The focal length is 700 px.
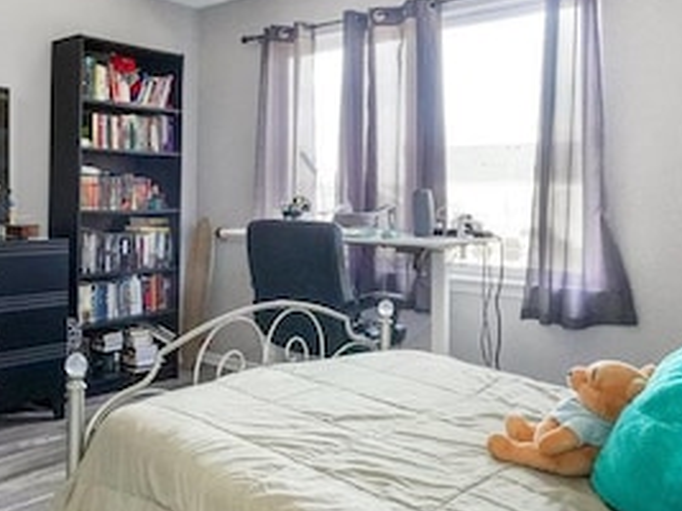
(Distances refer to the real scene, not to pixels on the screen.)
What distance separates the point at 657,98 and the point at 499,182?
728mm

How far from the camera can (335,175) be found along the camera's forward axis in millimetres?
4138

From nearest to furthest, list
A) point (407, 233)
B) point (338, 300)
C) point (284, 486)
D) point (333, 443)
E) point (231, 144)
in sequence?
point (284, 486) < point (333, 443) < point (338, 300) < point (407, 233) < point (231, 144)

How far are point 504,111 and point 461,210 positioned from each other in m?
0.53

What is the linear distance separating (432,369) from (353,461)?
2.47 feet

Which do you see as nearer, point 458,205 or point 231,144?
point 458,205

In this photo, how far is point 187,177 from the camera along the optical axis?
4.65 m

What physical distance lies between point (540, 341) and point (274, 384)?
2.03 metres

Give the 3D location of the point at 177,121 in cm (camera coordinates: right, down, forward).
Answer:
(-101, -83, 422)

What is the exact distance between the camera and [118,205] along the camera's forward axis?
3.90 m

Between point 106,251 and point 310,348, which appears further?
point 106,251

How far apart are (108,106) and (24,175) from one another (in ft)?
2.08

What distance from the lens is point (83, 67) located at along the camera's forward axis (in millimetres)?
3524

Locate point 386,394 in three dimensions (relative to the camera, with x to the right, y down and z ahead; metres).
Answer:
(0.09, 0.33, 1.84)

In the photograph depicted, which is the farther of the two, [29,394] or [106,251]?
[106,251]

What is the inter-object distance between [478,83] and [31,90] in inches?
92.2

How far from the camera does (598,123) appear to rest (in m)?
3.37

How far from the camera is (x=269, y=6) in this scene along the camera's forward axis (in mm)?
4335

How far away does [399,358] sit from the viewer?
2197mm

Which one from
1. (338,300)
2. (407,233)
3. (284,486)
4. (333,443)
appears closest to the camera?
(284,486)

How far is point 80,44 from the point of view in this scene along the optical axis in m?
3.50

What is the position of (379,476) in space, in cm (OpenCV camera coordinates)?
(5, 38, 135)

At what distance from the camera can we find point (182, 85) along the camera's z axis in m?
4.27
